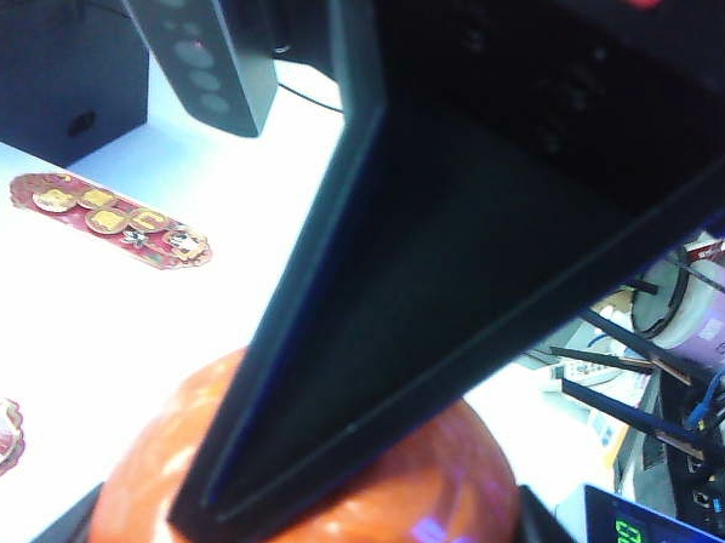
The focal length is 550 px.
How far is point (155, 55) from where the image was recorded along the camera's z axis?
149mm

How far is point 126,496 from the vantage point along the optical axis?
7.9cm

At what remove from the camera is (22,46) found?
1178mm

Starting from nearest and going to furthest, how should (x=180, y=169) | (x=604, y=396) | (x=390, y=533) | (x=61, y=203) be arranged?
(x=390, y=533)
(x=604, y=396)
(x=61, y=203)
(x=180, y=169)

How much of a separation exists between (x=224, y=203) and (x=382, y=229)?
136.7cm

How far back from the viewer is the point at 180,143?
1.549 m

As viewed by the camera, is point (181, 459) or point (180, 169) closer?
point (181, 459)

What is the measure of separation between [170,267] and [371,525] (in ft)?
3.128

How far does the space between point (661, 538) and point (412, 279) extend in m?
0.340

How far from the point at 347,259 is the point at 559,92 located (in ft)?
0.119

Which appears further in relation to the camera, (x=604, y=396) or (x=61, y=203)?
(x=61, y=203)

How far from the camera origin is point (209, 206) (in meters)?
1.362

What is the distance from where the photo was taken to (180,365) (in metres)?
0.817

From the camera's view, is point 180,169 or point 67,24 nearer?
point 67,24

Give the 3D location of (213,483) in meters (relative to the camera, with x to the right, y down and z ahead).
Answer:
(-0.020, 0.029, 0.075)

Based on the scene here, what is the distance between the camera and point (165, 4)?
13.2 cm

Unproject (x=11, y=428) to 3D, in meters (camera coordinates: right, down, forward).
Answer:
(-0.433, 0.194, 0.682)

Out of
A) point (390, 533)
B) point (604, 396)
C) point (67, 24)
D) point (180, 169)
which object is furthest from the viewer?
point (180, 169)

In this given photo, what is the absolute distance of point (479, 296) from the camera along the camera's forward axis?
0.075 m

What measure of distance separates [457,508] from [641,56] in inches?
2.48

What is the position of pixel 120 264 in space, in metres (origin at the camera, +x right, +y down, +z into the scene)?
(-0.410, -0.011, 0.938)

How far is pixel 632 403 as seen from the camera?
82.0 cm

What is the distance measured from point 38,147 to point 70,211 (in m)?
0.399
